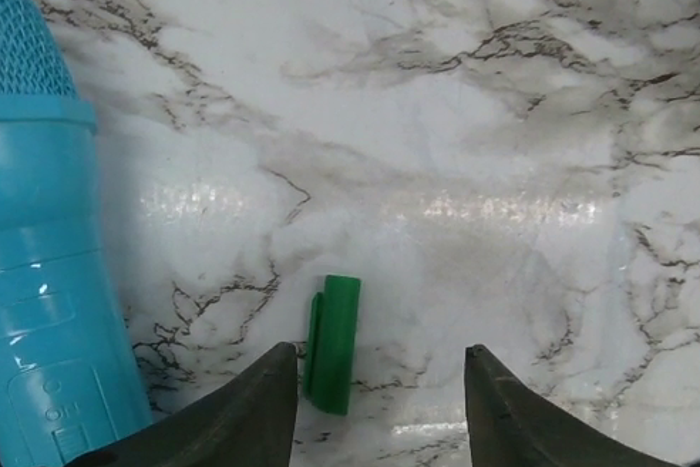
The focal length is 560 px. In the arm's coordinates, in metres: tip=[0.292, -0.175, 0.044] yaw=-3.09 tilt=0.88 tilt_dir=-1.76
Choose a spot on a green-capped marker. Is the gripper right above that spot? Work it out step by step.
Green-capped marker: pixel (335, 308)
Where the gripper would land: (361, 344)
Error right in the picture: about -0.009 m
Error up in the picture: about 0.012 m
Picture right, in the arm's axes = (cos(yaw), sin(yaw)) = (cos(-3.09), sin(-3.09)) = (-0.999, -0.052)
Picture up, in the arm's axes = (-sin(yaw), cos(yaw)) = (0.052, -0.999)
Move = error right * picture right + error up * picture up = -0.009 * (-0.999, -0.052) + 0.012 * (0.052, -0.999) = (0.010, -0.012) m
New position = tip + move = (0.292, -0.175) + (0.010, -0.012) = (0.302, -0.187) m
Distance to move = sqrt(0.010^2 + (-0.012)^2) = 0.016 m
Lined up (within 0.02 m)? 0.016 < 0.02, so yes
